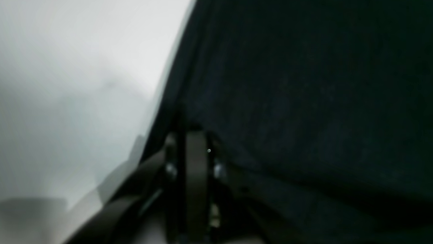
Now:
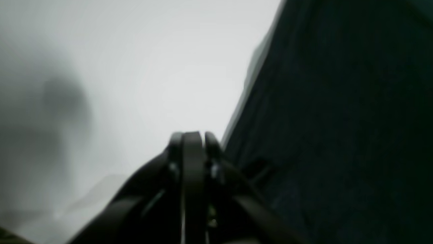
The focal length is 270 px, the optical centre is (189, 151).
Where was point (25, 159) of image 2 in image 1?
out of view
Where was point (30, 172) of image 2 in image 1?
out of view
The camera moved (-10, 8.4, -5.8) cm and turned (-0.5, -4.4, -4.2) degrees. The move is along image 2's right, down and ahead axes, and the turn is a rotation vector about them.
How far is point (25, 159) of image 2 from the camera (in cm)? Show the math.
Same point in image 1: out of view, so can't triangulate
Estimated depth ≈ 21.4 cm
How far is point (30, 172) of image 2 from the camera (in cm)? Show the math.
Same point in image 1: out of view, so can't triangulate
Estimated depth ≈ 21.3 cm
